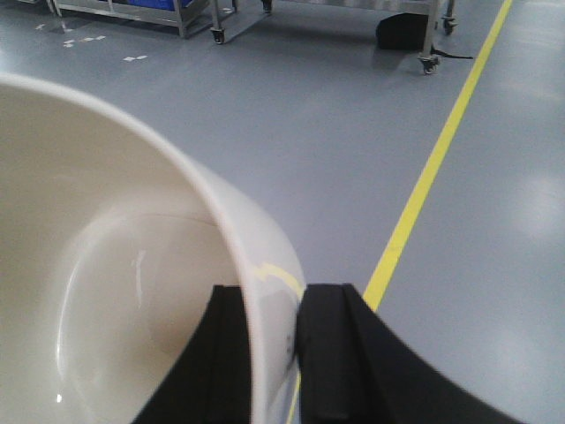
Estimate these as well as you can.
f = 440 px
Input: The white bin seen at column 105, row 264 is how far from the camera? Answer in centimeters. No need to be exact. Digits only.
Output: 18
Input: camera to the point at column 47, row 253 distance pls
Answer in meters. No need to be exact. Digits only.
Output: 0.17
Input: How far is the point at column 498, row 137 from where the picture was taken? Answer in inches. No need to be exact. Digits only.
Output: 77
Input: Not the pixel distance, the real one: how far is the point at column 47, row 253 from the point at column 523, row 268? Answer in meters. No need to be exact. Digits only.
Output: 1.51
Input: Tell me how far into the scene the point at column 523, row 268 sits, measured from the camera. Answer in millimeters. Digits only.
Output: 1394
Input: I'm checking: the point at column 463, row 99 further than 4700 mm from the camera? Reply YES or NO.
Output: NO.
